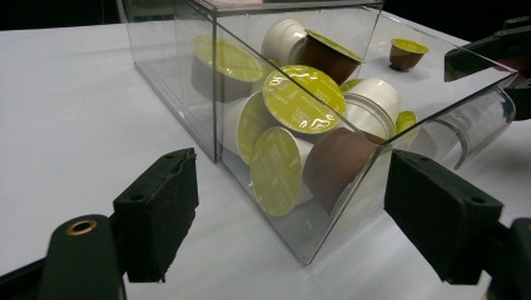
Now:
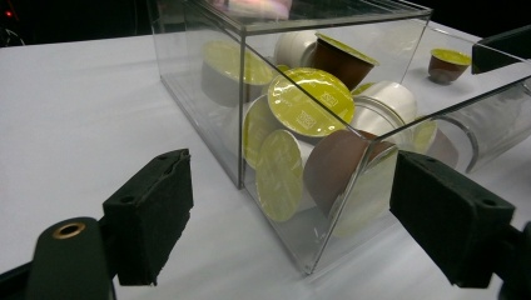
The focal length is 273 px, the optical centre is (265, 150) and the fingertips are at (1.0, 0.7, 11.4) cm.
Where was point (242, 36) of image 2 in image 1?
[213, 17]
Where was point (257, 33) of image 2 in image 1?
[228, 13]
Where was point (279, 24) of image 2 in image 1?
[249, 6]
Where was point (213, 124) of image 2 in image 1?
[196, 113]
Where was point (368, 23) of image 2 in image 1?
[328, 8]
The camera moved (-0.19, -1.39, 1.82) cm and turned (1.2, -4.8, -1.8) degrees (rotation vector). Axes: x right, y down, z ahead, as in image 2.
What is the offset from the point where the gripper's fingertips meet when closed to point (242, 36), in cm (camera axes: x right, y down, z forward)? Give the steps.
Same point in image 1: (213, 17)
Lens distortion: small
Without the rotation = (213, 17) rotated by (-1.2, 4.8, 1.8) degrees = (241, 24)
Shift in y = 24 − 36 = -12 px
Pixels from centre = 24 − 150 = -126 px
Depth = (focal length × move down − pixels from centre × move ahead) ÷ shift = (273 × (-1.39) − (-126) × 1.82) ÷ (-12) = (-379.47 − (-229.32)) ÷ (-12) = -150.15 ÷ (-12) = 12.5 cm
Right of the camera = (x − centre x) × depth ÷ focal length = (242 − 265) × 12.5 ÷ 273 = -1.1 cm
Down from the camera = (y − centre y) × depth ÷ focal length = (36 − 150) × 12.5 ÷ 273 = -5.2 cm
From the fingertips = (right, down, depth) − fingertips = (-1.1, -5.2, 12.5) − (1.0, 0.7, 11.4) = (-2.1, -5.9, 1.1) cm
If I closed now, would that point be between the fingertips? no
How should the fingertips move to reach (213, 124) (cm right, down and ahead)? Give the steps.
Same point in image 1: (196, 113)
Lens distortion: small
Without the rotation = (196, 113) rotated by (-1.2, 4.8, 1.8) degrees = (221, 118)
Shift in x = 221 − 213 = 8 px, too small to triangulate
Estimated depth ≈ 19.9 cm
Right of the camera = (x − centre x) × depth ÷ focal length = (213 − 265) × 19.9 ÷ 273 = -3.8 cm
Down from the camera = (y − centre y) × depth ÷ focal length = (124 − 150) × 19.9 ÷ 273 = -1.9 cm
From the fingertips = (right, down, depth) − fingertips = (-3.8, -1.9, 19.9) − (1.0, 0.7, 11.4) = (-4.8, -2.6, 8.5) cm
If I closed now, would that point be between the fingertips? no
